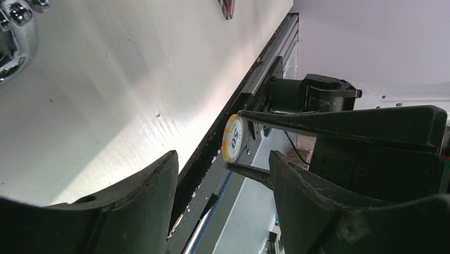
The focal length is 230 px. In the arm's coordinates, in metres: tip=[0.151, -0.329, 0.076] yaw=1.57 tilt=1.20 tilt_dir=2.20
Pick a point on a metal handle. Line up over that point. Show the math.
Metal handle: at (19, 37)
Going straight down, the gripper lands at: (142, 139)
Offset right in the image ≈ -0.075 m
Offset up in the image ≈ 0.069 m
Image right, in the arm's axes = (cos(yaw), sin(yaw)) = (cos(1.57), sin(1.57)) = (0.001, 1.000)
Image up, in the arm's axes = (-sin(yaw), cos(yaw)) = (-1.000, 0.001)
Move = offset right * image right + offset up * image up = -0.075 * (0.001, 1.000) + 0.069 * (-1.000, 0.001) = (-0.069, -0.075) m
Goal = tip + move = (0.151, -0.329) + (-0.069, -0.075) = (0.082, -0.404) m
Distance to move = sqrt((-0.069)^2 + (-0.075)^2) = 0.102 m
Lined up before the move (within 0.02 m)? 0.102 >= 0.02, so no
